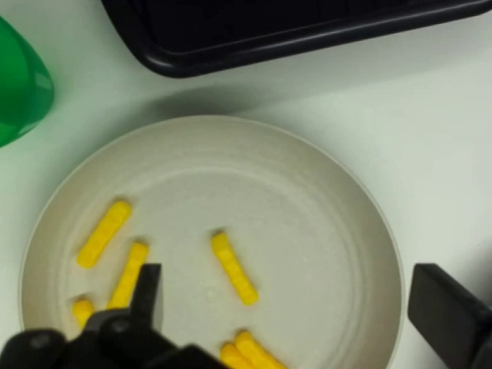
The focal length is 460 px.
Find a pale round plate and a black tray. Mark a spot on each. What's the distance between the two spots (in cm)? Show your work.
Pale round plate: at (210, 173), depth ≈ 30.7 cm
Black tray: at (191, 34), depth ≈ 29.2 cm
Offset across the image ≈ 8.8 cm
Depth offset = 30.7 - 29.2 = 1.5 cm
Straight-line distance = √(offset across the image² + depth offset²) = √(8.8² + 1.5²) = 8.9 cm
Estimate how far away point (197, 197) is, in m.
0.311
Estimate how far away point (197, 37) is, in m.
0.292
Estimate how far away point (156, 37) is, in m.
0.292
